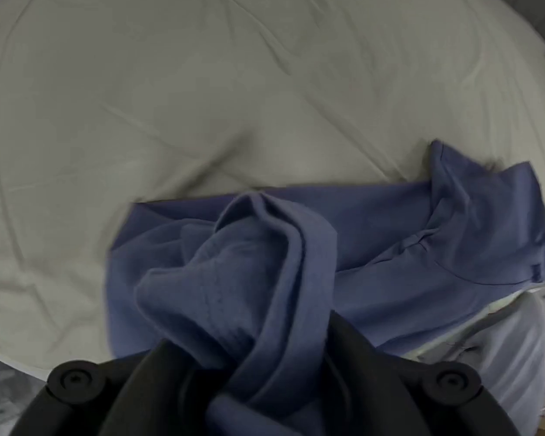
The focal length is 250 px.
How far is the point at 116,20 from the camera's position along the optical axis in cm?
20.0

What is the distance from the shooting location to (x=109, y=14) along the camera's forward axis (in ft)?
0.659

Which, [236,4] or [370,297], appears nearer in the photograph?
[370,297]

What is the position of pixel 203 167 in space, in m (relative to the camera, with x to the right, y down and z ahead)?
(-0.052, -0.038, 0.179)

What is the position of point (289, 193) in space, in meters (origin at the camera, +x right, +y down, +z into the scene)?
(0.012, -0.018, 0.177)

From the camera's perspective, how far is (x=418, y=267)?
0.154 metres

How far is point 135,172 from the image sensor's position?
0.574 ft

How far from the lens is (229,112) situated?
18.7 cm

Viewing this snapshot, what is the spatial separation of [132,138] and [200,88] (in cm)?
7.4

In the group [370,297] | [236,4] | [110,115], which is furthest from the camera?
[236,4]

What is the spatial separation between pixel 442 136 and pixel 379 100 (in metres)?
0.075

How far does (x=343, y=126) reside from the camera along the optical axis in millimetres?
192

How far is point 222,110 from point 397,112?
0.161 m

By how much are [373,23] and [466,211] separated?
0.242 meters

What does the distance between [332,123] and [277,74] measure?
6.8 cm

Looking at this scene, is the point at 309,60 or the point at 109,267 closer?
the point at 109,267

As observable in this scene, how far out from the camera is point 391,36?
0.219 m

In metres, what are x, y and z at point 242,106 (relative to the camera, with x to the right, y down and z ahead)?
(-0.025, -0.092, 0.189)

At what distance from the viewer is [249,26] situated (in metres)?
0.205

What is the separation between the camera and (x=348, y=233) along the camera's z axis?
160mm

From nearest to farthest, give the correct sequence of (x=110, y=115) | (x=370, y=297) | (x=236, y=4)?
(x=370, y=297), (x=110, y=115), (x=236, y=4)

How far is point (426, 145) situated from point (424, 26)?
8.38 inches

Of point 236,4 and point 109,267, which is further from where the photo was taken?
point 236,4
